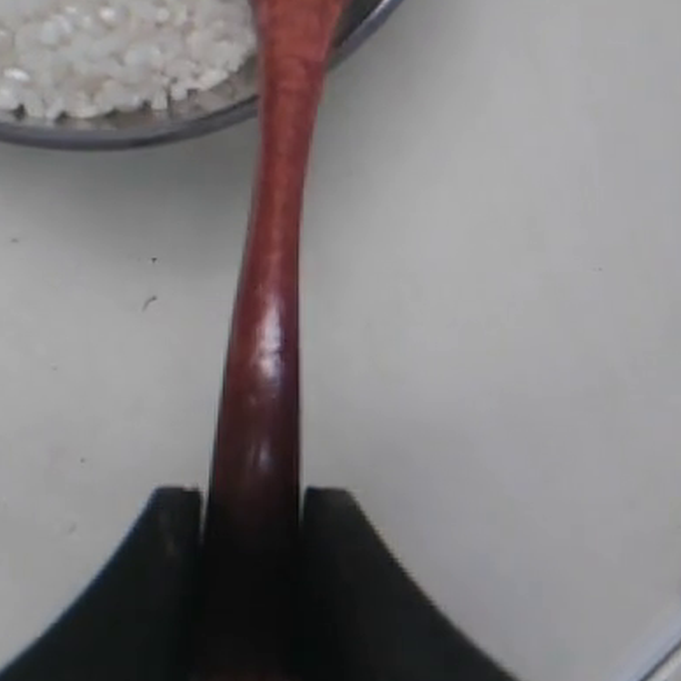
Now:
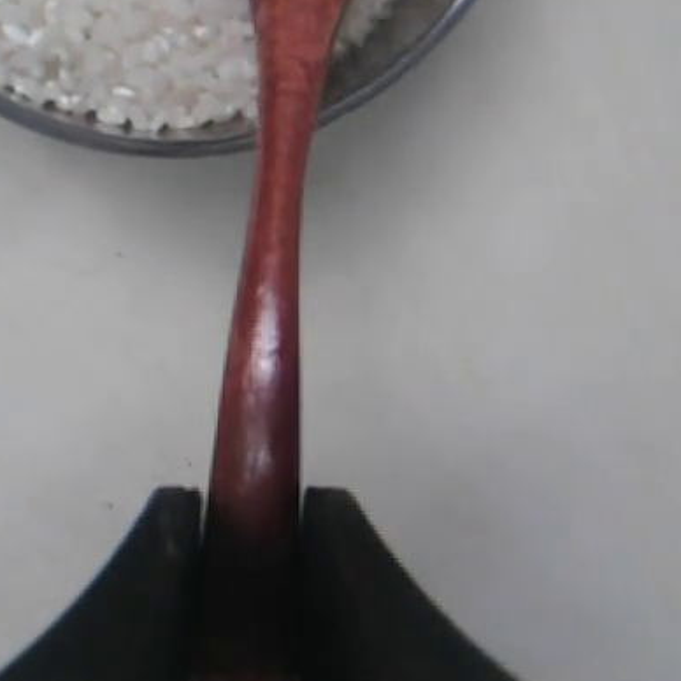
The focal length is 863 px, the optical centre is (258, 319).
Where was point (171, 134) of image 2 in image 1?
[70, 123]
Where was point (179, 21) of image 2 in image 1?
[84, 1]
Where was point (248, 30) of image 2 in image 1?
[161, 17]
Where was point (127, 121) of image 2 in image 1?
[20, 107]
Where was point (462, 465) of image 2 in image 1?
[364, 462]
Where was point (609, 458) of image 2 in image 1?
[505, 456]
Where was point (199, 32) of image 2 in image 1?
[106, 14]
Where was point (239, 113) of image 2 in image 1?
[147, 104]
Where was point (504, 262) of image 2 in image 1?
[414, 262]
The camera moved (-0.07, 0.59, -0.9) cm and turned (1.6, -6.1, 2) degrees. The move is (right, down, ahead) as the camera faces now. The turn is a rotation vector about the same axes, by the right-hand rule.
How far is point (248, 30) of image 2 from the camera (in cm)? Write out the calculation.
Same point in image 1: (161, 17)
Lens distortion: small
With the camera's turn undone = (161, 17) rotated by (-1.6, 6.1, -2) degrees = (244, 48)
Shift in y = 48 - 30 = 18 px
Pixels from centre = 48 - 319 = -271 px
Depth = (focal length * move down - pixels from centre * move ahead) / shift = (863 * 0.59 - (-271) * (-0.9)) / 18 = (509.17 - 243.9) / 18 = 265.27 / 18 = 14.7 cm
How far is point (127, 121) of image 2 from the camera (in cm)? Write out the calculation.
Same point in image 1: (20, 107)
Lens distortion: small
With the camera's turn undone = (20, 107) rotated by (-1.6, 6.1, -2) degrees = (111, 144)
Shift in y = 144 - 121 = 23 px
Pixels from centre = 144 - 319 = -175 px
Depth = (focal length * move down - pixels from centre * move ahead) / shift = (863 * 0.59 - (-175) * (-0.9)) / 23 = (509.17 - 157.5) / 23 = 351.67 / 23 = 15.3 cm
